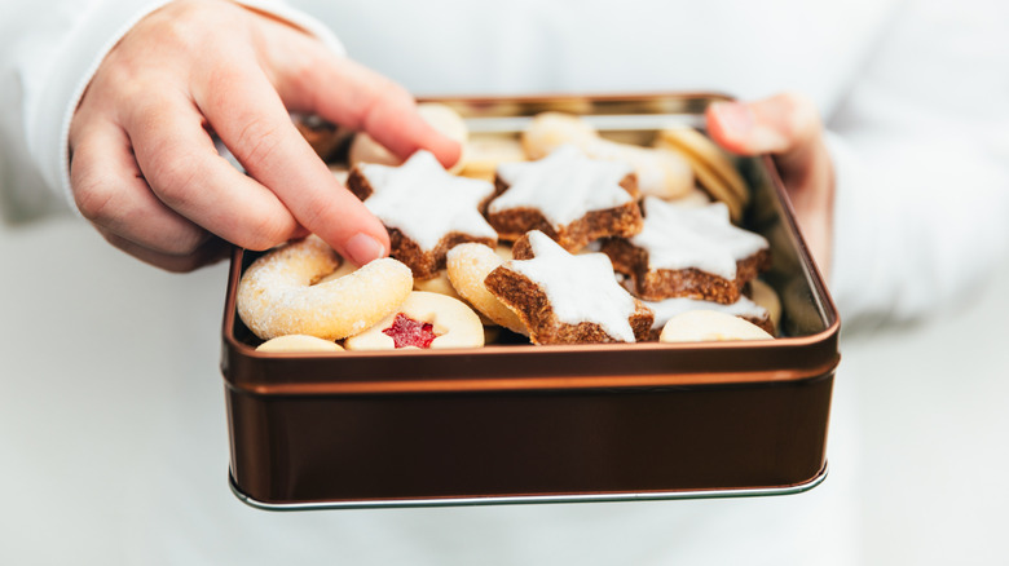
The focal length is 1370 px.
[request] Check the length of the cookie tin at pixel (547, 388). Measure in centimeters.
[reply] Around 19.2 cm, longest side.
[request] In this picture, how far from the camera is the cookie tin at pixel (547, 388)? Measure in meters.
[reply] Its depth is about 0.413 m.
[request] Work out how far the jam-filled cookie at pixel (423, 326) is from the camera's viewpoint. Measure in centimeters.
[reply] 46.1 cm, roughly.
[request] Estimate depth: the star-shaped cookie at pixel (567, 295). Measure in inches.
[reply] Roughly 17.7 in from the viewpoint.
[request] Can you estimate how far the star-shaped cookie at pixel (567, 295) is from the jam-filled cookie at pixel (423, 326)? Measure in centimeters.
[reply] Roughly 5.1 cm.
